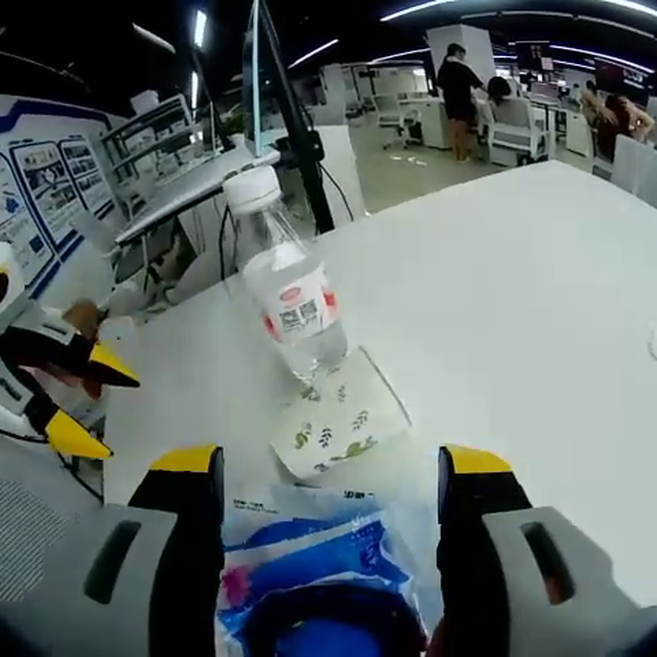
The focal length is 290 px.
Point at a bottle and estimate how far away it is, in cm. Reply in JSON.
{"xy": [284, 274], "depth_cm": 16.9}
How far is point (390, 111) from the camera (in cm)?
342.8
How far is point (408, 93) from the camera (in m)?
3.23
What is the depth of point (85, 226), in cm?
133.1
